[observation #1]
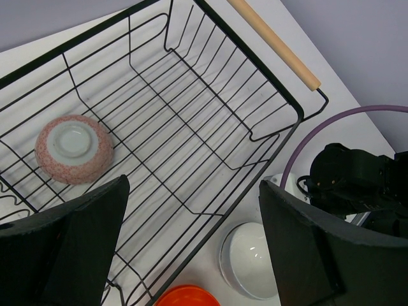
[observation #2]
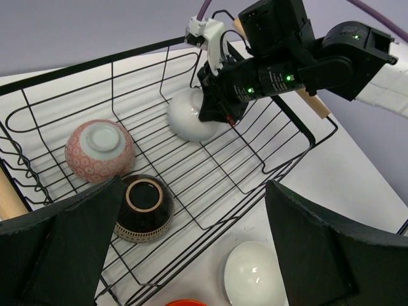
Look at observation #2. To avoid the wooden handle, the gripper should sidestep left.
